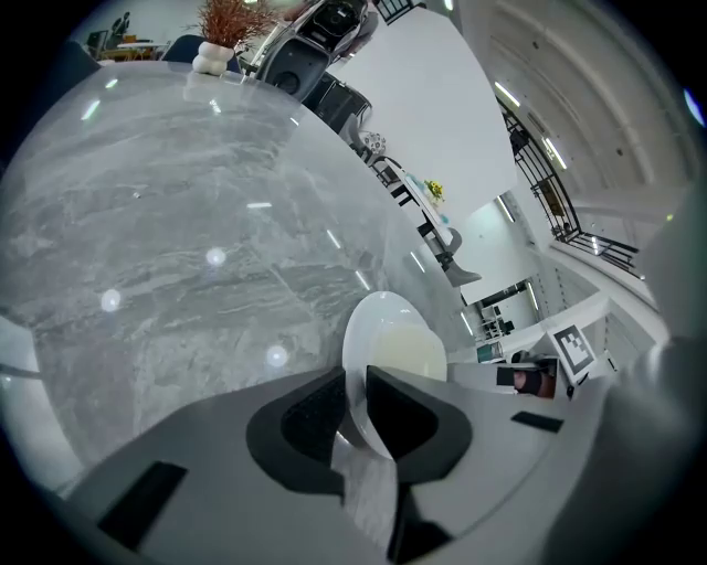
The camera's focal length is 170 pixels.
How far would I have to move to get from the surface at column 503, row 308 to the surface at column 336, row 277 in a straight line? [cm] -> The distance is about 689.8 cm.
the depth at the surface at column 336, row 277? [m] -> 0.148 m or so.
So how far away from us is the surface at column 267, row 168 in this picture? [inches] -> Looks like 5.9 in.
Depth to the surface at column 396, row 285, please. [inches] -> Its depth is about 8.5 in.
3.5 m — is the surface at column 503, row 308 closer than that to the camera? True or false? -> False
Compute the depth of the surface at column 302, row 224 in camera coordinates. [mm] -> It's roughly 149 mm from the lens.
